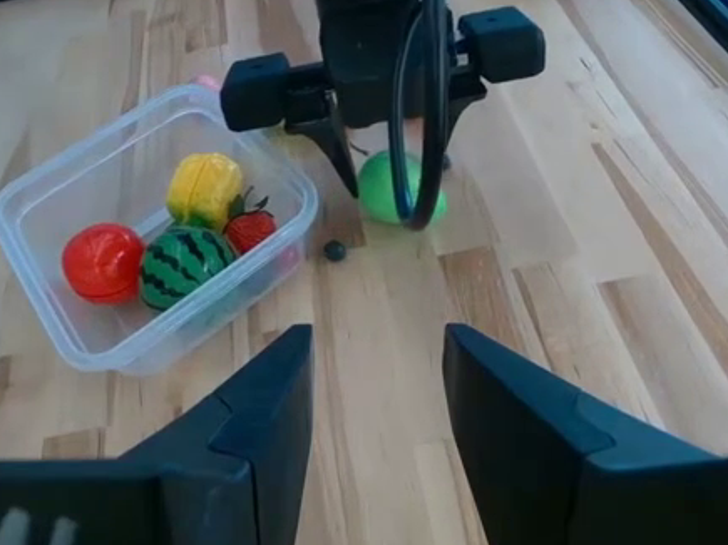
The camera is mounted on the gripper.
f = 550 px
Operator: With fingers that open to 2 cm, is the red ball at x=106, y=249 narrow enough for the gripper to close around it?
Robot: no
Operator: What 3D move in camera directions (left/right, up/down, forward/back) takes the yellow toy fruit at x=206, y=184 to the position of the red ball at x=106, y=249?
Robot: 5.6 cm left; 4.5 cm down; 3.4 cm back
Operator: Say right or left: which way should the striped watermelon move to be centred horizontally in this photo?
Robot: right
